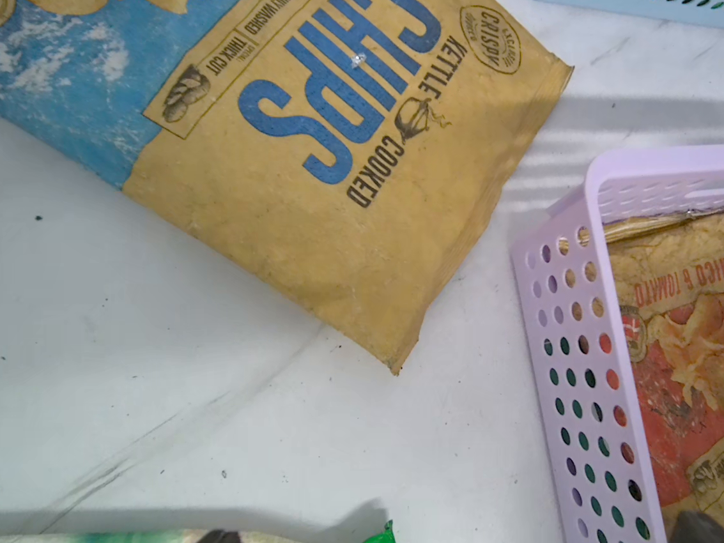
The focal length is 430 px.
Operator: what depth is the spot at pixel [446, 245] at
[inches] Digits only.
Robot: 8.3
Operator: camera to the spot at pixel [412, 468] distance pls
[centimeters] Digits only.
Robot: 20.8
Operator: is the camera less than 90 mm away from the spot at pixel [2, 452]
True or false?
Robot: False
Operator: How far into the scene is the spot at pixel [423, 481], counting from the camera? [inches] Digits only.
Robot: 8.2
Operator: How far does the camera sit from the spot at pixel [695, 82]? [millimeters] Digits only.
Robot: 294
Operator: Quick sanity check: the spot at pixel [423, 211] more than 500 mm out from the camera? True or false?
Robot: False
